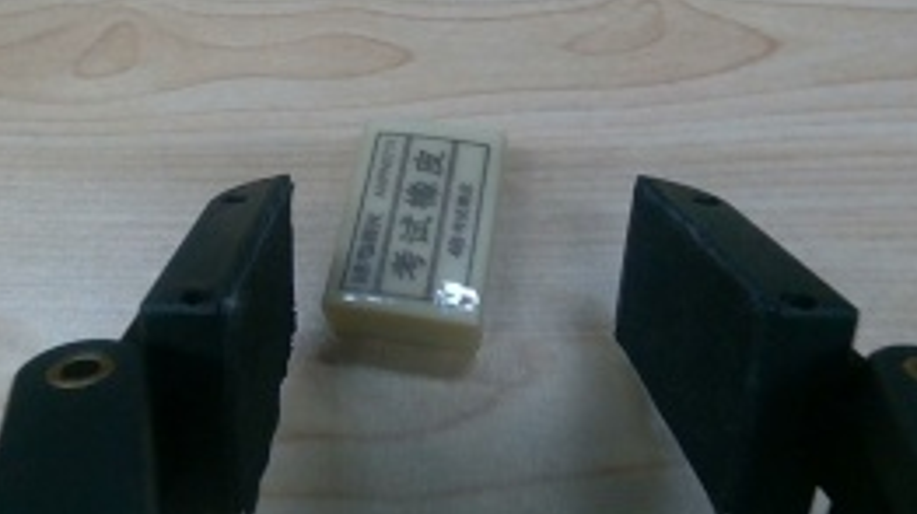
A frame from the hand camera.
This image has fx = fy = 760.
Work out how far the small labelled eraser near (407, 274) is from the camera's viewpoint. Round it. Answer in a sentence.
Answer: The depth of the small labelled eraser near (407, 274) is 11 centimeters.
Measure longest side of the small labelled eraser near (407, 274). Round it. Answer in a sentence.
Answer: The real-world length of the small labelled eraser near (407, 274) comes to approximately 3 centimeters.
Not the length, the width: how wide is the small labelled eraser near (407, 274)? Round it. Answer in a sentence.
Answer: Side to side, the width of the small labelled eraser near (407, 274) is about 2 centimeters.
